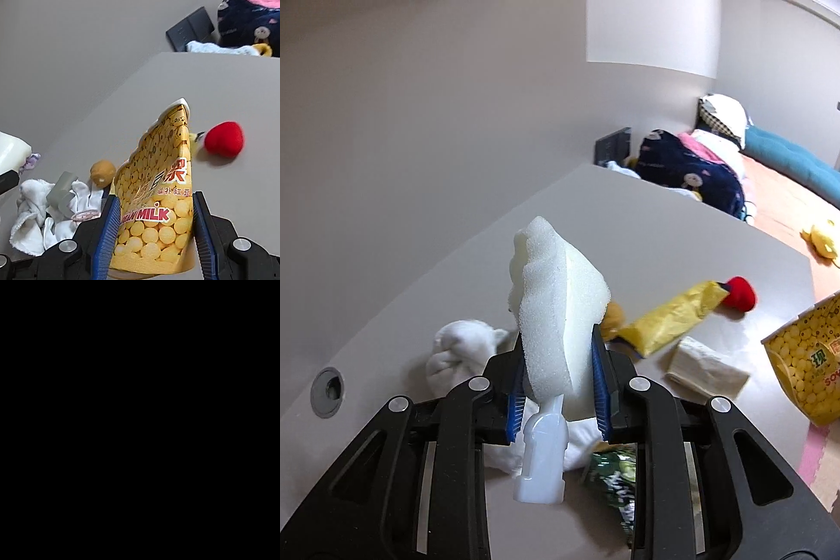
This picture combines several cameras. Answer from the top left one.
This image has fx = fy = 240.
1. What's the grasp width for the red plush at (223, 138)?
48mm
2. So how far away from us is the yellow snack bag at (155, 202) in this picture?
108mm
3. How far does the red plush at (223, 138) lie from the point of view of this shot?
261mm
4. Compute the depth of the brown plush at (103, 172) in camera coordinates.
319mm
